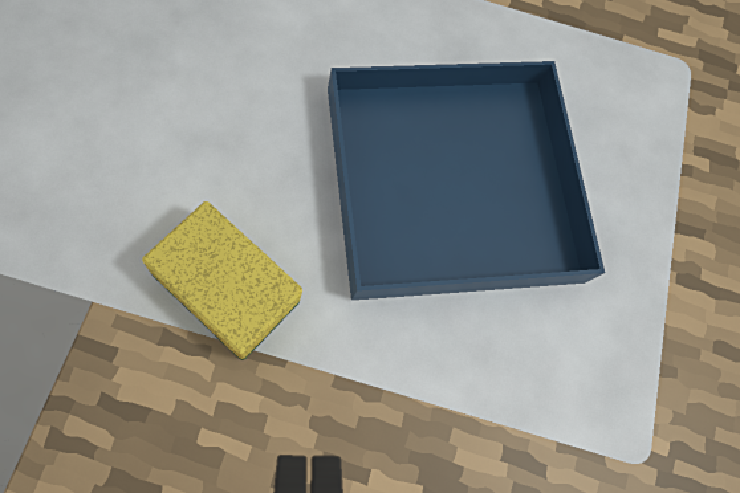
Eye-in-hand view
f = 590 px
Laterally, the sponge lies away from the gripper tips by 55 mm left.
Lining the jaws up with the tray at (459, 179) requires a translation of 106 mm right and 8 mm up.
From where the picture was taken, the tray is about 427 mm away.
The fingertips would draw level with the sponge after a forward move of 240 mm.
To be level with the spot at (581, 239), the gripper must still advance 296 mm.
